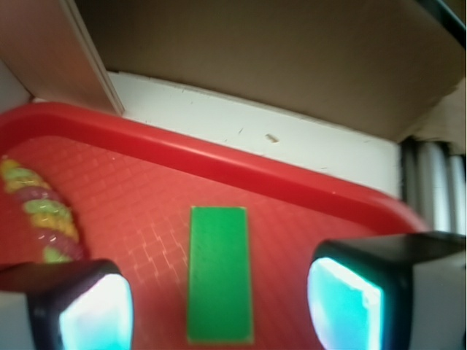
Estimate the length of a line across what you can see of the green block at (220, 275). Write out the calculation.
Real span ≈ 3.1 cm
Opposite edges: (188, 275), (250, 275)
Apparent span = 250 − 188 = 62 px
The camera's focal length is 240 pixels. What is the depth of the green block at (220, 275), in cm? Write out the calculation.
Distance = focal length × real span ÷ apparent span = 240 × 3.1 ÷ 62 = 12.0 cm
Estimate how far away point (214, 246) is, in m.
0.13
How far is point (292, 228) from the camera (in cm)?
15.0
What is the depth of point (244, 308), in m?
0.11
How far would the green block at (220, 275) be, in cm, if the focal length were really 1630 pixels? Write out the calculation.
Distance = focal length × real span ÷ apparent span = 1630 × 3.1 ÷ 62 = 81.5 cm
